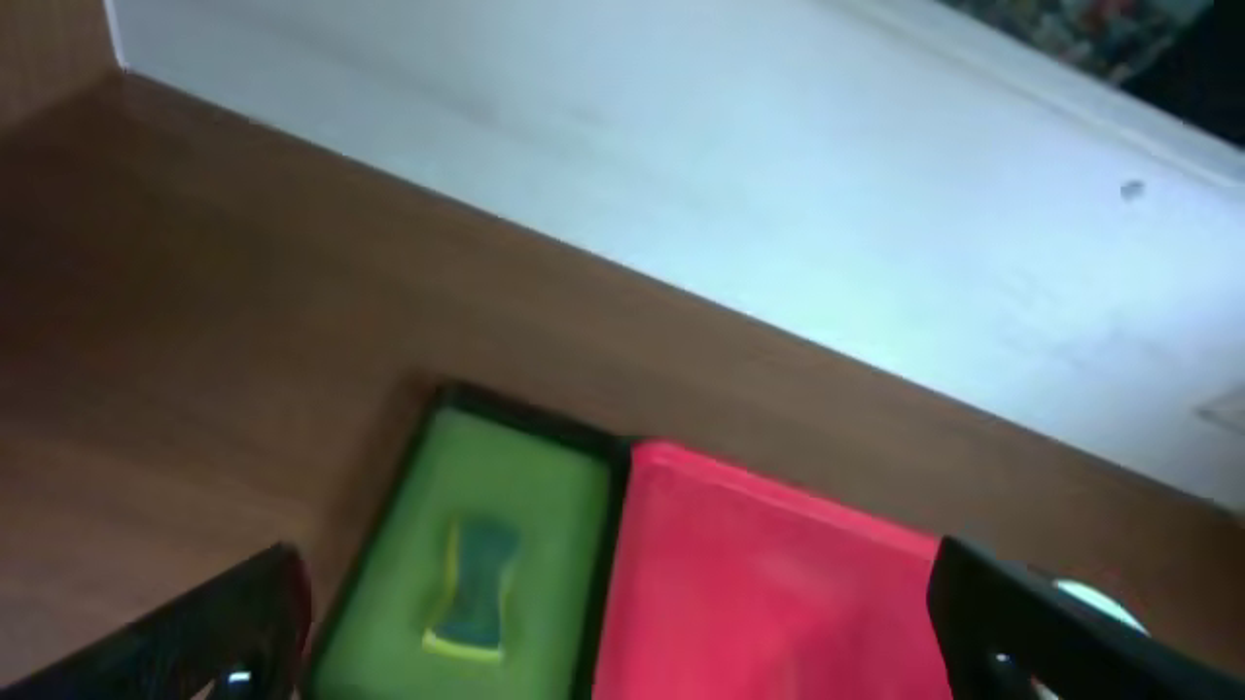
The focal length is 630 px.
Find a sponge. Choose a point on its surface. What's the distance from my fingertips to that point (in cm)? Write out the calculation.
Where the fingertips would meet: pixel (617, 575), depth ≈ 9.5 cm
Sponge: pixel (463, 630), depth ≈ 45.1 cm
Ahead = object depth - fingertip depth = 45.1 - 9.5 = 35.6 cm
Right of the fingertips ≈ -11.3 cm
Down from the fingertips ≈ 16.7 cm
Straight-line distance = √(ahead² + right² + down²) = √(35.6² + (-11.3)² + 16.7²) = 40.9 cm
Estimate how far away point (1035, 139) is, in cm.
60.6
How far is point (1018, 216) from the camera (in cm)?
66.7
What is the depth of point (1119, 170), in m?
0.615
